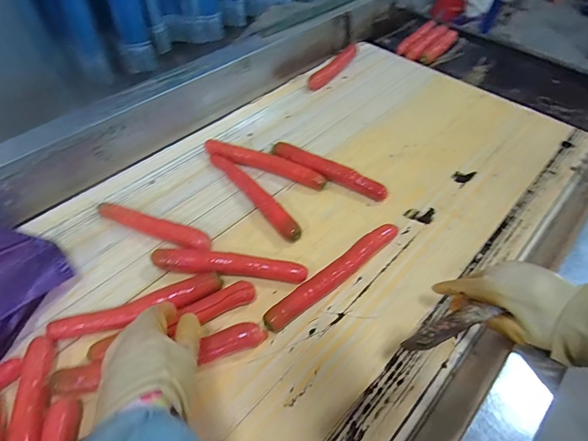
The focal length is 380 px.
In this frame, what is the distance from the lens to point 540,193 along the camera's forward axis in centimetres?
71.1

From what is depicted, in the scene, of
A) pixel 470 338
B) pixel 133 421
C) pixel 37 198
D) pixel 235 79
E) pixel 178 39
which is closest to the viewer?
pixel 133 421

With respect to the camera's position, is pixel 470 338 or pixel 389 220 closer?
pixel 470 338

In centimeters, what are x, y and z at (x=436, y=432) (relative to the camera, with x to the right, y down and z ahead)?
(18.2, 27.1, 48.0)

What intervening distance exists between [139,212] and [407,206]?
471 millimetres

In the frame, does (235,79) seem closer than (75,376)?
No

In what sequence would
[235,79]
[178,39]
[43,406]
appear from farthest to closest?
[178,39] → [235,79] → [43,406]

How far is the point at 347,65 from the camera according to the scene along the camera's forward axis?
39.55 inches

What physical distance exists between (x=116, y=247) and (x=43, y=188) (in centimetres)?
16.5

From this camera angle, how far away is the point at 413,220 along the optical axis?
0.670 m

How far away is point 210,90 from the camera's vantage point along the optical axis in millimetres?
825

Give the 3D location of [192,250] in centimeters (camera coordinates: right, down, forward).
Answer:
(-15.7, 4.7, 58.1)

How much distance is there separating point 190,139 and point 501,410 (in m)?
0.714

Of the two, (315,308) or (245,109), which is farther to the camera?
(245,109)

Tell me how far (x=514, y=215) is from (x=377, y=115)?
1.187ft

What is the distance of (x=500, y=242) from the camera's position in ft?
2.096

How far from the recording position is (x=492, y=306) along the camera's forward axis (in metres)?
0.417

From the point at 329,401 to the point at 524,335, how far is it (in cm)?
24.1

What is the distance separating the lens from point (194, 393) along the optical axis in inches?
18.83

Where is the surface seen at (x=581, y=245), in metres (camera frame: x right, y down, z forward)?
(0.374, 0.033, 0.488)

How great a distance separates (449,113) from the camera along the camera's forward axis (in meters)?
0.871

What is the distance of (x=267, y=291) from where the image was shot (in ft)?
1.880

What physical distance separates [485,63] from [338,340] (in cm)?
92.5
